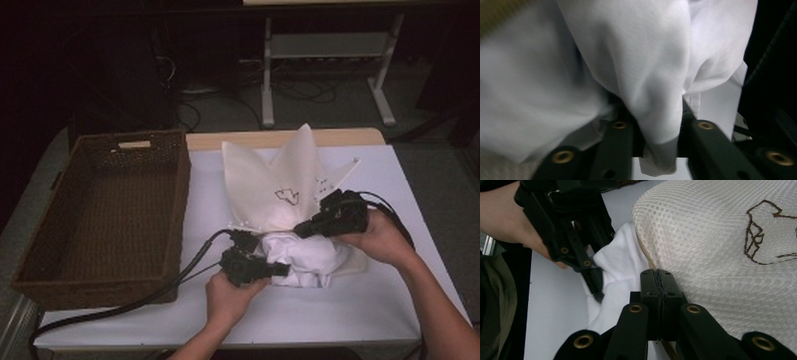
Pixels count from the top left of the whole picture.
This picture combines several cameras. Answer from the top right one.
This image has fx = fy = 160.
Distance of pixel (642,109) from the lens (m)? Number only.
0.073
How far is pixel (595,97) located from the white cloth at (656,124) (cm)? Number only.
3.5
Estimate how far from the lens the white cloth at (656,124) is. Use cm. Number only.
7.2
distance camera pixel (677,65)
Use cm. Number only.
6.5
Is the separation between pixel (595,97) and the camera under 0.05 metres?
No.
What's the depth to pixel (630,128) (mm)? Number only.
70
